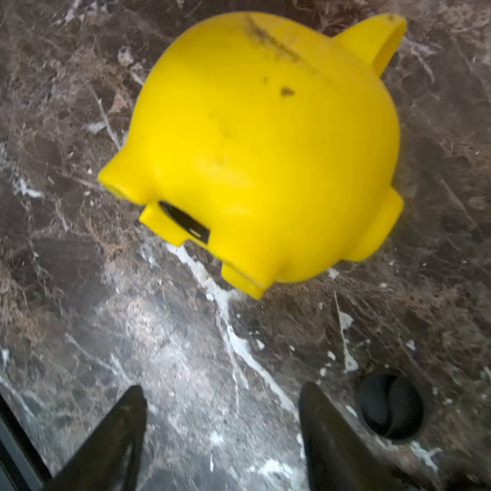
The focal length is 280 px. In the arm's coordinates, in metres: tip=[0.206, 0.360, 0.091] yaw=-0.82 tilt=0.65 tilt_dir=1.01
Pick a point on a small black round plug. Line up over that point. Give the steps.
Small black round plug: at (390, 408)
Going straight down, the gripper lands at: (247, 353)
Offset right in the picture ≈ 0.079 m
Offset up in the picture ≈ -0.023 m
Picture right, in the arm's axes = (cos(yaw), sin(yaw)) = (cos(-0.82), sin(-0.82)) = (0.682, -0.731)
Picture up, in the arm's axes = (-sin(yaw), cos(yaw)) = (0.731, 0.682)
Move = offset right × picture right + offset up × picture up = 0.079 × (0.682, -0.731) + (-0.023) × (0.731, 0.682) = (0.037, -0.073) m
New position = tip + move = (0.206, 0.360) + (0.037, -0.073) = (0.243, 0.287) m
Length of the move = √(0.037² + (-0.073)²) = 0.082 m
Already lined up (within 0.02 m)? 0.082 ≥ 0.02, so no
